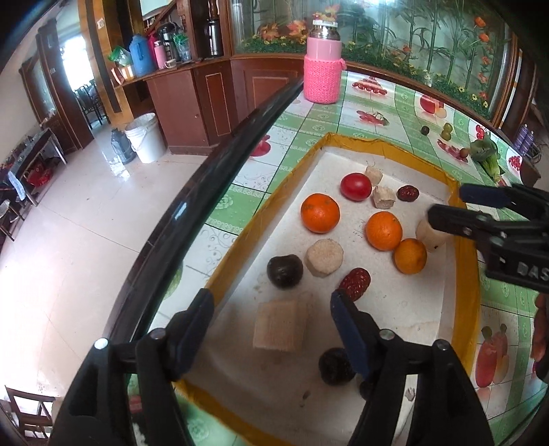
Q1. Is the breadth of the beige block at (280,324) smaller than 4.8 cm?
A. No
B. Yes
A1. B.

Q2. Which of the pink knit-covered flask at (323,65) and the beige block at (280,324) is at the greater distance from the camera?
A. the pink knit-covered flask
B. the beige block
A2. A.

